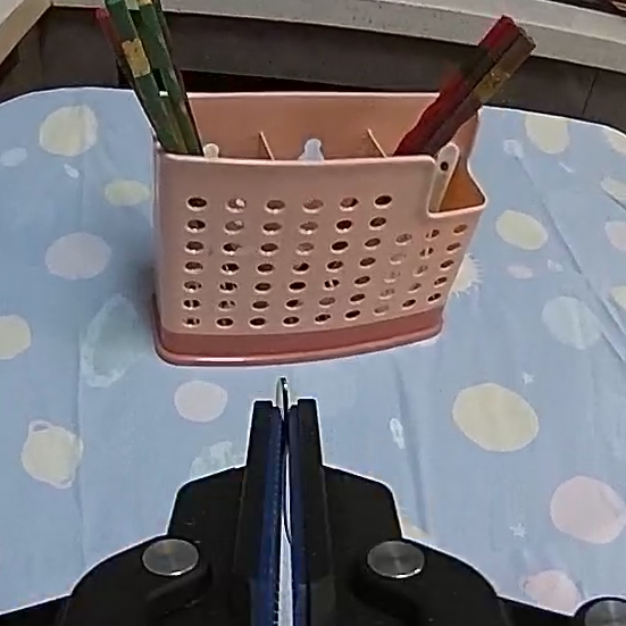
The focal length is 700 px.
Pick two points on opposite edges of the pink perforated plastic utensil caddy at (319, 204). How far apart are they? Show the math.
Actual size ≈ 15.7 cm
Edges: (318, 95), (322, 358)
Apparent size = √((322 − 318)² + (358 − 95)²) = 263 px
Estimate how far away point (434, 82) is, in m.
0.819
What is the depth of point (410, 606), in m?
0.070
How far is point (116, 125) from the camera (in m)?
0.569
